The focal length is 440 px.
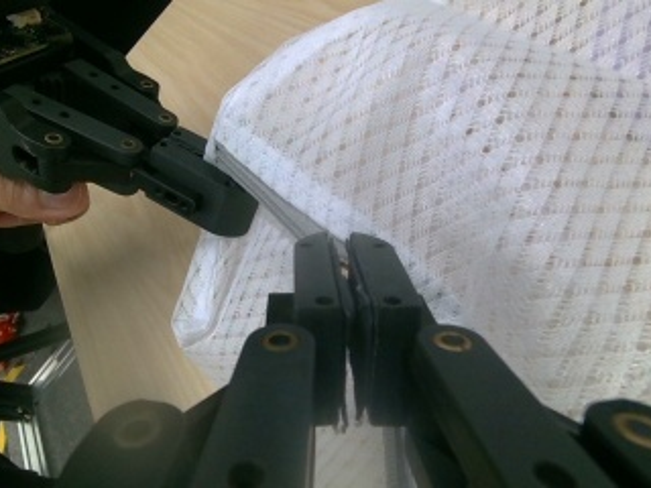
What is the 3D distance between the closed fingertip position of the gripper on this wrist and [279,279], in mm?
51

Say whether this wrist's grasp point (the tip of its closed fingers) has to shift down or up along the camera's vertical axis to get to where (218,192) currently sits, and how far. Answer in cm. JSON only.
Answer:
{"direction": "up", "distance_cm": 2.3}

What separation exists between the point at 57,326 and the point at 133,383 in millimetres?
1310

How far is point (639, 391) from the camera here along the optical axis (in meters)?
0.112

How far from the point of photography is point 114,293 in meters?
0.248

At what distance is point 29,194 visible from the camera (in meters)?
0.142

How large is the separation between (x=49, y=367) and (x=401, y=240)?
155.8 cm

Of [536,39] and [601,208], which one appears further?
[536,39]

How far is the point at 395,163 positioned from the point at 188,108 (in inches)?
7.53

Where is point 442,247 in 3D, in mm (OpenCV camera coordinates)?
(35, 1, 137)

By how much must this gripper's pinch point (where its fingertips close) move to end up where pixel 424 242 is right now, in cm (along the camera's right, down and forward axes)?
(2.8, -0.7, 2.5)

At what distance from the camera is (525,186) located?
133 mm

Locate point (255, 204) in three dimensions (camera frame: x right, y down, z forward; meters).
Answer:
(-0.024, -0.014, 0.151)

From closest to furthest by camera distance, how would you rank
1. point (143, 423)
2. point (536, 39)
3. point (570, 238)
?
point (143, 423) → point (570, 238) → point (536, 39)

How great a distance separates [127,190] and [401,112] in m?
0.094

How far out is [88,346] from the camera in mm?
241

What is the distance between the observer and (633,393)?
0.112 metres

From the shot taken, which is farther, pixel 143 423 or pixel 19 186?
pixel 19 186

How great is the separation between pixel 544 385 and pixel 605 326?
0.071 ft

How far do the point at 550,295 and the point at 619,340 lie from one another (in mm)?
19

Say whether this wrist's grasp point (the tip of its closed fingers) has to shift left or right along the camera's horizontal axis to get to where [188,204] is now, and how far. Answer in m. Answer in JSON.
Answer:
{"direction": "left", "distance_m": 0.048}

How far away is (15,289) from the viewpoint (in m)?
1.164

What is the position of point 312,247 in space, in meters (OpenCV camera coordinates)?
(-0.003, 0.001, 0.097)

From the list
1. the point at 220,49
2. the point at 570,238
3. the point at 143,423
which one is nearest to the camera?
the point at 143,423

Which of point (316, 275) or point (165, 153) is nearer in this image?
point (316, 275)

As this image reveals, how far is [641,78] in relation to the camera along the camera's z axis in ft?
0.452

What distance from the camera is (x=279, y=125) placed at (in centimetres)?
14.2
